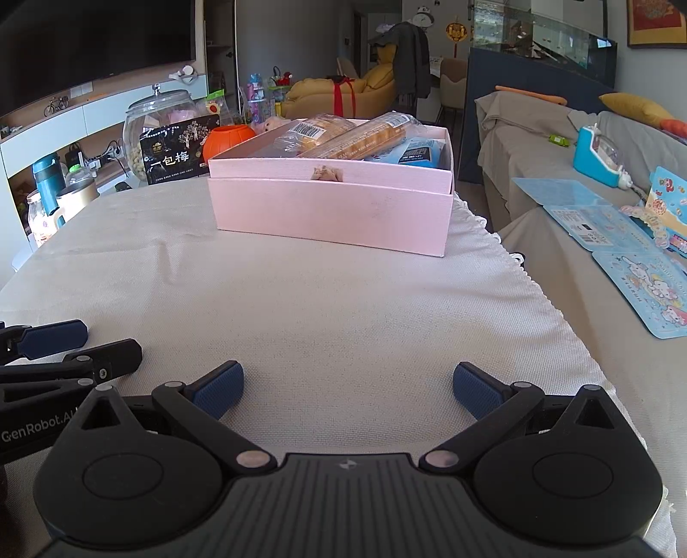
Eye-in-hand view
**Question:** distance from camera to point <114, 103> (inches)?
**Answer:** 51.5 inches

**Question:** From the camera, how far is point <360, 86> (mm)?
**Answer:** 1660 millimeters

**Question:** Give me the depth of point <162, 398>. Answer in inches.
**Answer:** 2.9 inches

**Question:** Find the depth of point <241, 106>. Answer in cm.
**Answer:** 256.9 centimeters

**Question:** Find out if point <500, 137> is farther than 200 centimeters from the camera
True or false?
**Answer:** false

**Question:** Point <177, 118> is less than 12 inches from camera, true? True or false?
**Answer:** false

